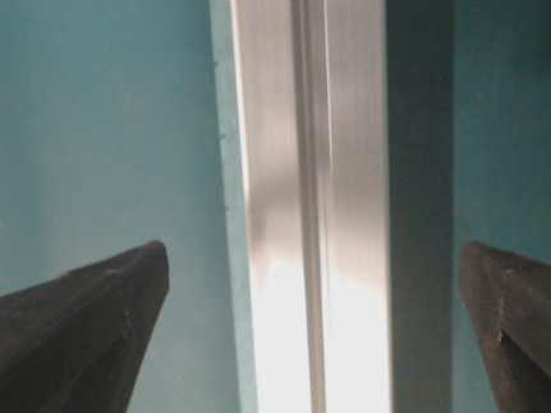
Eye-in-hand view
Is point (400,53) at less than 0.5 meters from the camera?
Yes.
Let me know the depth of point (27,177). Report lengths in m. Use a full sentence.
Along the camera's viewing axis, point (27,177) is 0.226 meters out.
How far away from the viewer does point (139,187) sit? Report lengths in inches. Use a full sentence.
Relative to the camera, point (139,187) sits at a depth of 8.9 inches.
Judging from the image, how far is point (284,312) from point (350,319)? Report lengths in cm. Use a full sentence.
The distance from point (284,312) to point (350,319) is 1.3 centimeters.
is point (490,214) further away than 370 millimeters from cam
No.
